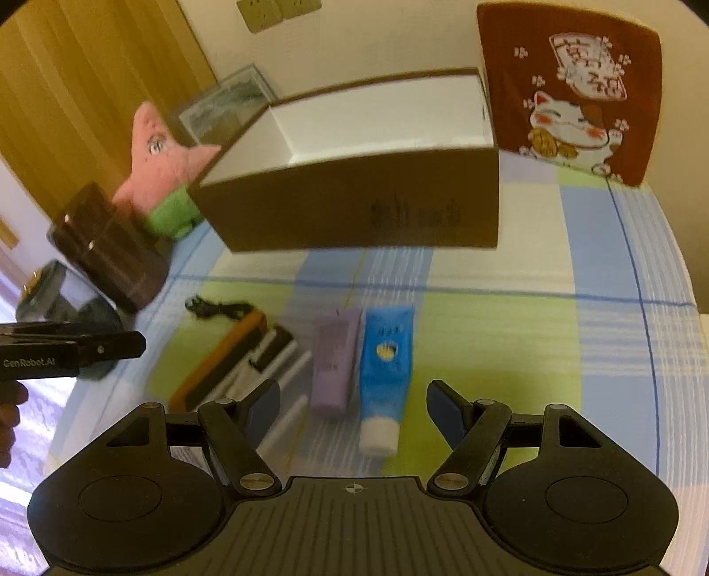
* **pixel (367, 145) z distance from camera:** 50 cm.
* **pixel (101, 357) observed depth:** 17 cm.
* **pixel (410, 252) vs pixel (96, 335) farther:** Pixel (410, 252).
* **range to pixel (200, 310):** 37 cm.
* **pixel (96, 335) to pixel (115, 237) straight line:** 27 cm.
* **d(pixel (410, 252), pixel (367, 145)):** 26 cm.
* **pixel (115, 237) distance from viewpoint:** 36 cm.
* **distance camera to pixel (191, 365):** 34 cm.
